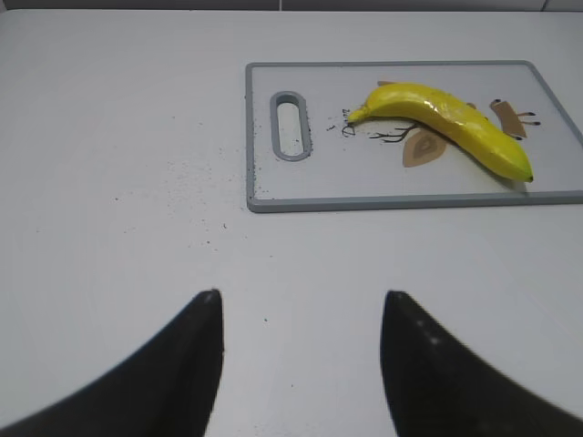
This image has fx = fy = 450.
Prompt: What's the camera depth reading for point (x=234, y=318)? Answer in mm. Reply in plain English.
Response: Close to 354 mm.

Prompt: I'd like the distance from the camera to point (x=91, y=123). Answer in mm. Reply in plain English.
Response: Somewhere near 498 mm.

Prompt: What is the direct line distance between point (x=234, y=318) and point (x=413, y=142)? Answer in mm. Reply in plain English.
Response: Somewhere around 264 mm.

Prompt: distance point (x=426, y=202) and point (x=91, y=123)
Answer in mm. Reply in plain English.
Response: Best guess: 368 mm.

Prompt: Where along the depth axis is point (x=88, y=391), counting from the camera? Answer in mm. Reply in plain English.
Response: The camera is 73 mm from point (x=88, y=391).

